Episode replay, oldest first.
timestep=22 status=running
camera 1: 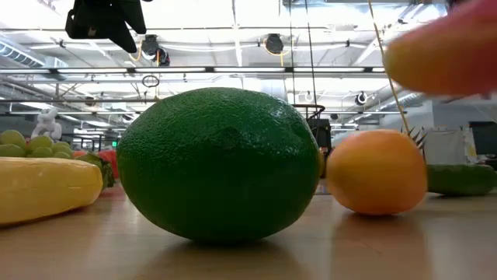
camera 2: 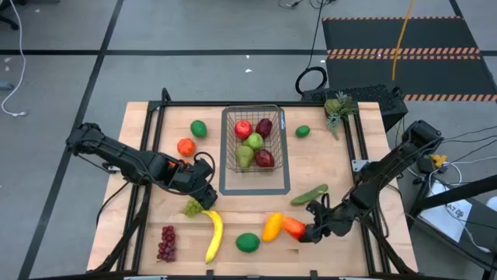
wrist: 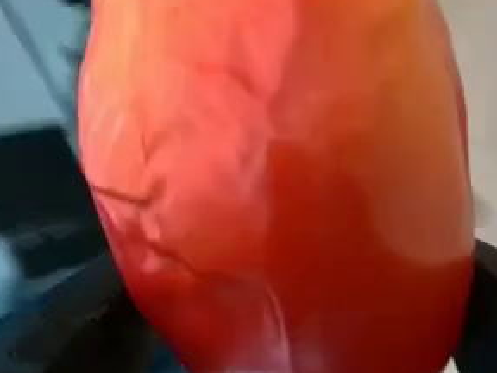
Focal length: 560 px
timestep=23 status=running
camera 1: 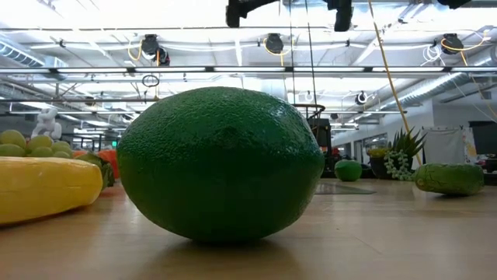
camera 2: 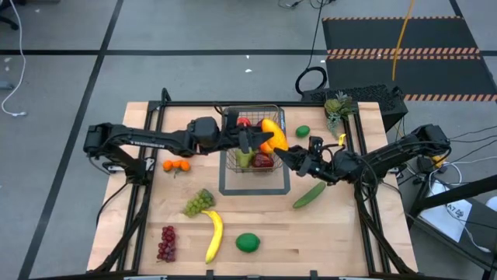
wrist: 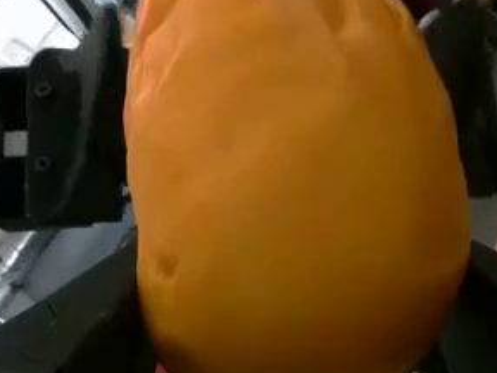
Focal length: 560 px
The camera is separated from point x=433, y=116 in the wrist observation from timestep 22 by 7.3 centimetres.
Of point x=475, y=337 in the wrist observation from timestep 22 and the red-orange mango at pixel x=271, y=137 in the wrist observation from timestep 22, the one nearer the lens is the red-orange mango at pixel x=271, y=137 in the wrist observation from timestep 22.
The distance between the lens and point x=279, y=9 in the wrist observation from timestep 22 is 6.6 centimetres.
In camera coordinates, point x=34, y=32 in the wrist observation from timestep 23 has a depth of 372.9 centimetres.
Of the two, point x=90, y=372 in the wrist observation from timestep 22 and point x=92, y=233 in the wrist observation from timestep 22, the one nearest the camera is point x=90, y=372 in the wrist observation from timestep 22.
